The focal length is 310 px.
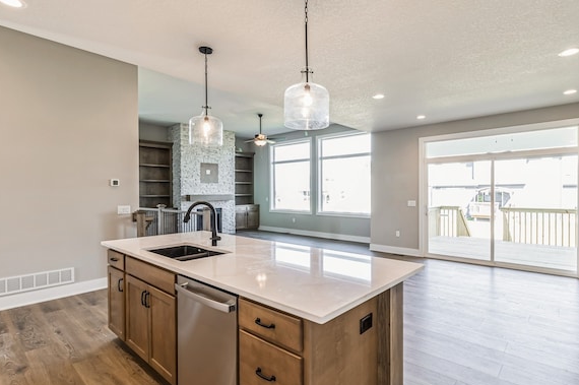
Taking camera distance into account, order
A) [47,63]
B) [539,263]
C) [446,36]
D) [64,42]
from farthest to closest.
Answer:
[539,263] → [47,63] → [64,42] → [446,36]

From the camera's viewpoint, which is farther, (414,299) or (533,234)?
(533,234)

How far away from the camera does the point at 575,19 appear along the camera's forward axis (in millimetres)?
2330

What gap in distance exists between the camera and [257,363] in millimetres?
1379

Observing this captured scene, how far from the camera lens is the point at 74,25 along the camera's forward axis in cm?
273

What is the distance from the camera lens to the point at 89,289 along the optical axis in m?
4.11

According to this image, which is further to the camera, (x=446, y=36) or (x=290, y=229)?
(x=290, y=229)

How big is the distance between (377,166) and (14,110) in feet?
19.6

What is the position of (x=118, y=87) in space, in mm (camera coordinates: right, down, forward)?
(-2338, -1431, 4349)

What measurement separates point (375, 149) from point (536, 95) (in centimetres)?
309

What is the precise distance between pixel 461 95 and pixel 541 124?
5.63ft

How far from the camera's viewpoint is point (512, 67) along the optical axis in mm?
3218

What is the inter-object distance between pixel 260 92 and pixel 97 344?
3.43 metres

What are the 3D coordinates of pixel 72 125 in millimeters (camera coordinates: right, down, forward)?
(-2716, -838, 3996)

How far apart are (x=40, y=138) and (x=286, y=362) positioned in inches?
160

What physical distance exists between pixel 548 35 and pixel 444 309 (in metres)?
2.80

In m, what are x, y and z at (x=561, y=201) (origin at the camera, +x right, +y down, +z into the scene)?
(4.33, 0.15, 4.71)

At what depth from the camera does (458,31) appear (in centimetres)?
257

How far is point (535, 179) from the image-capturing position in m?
4.88

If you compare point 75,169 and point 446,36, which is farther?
point 75,169

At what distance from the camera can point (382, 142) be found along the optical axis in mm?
6689

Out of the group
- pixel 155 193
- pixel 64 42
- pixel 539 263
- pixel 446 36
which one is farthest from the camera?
pixel 155 193

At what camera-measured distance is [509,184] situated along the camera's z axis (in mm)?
5123
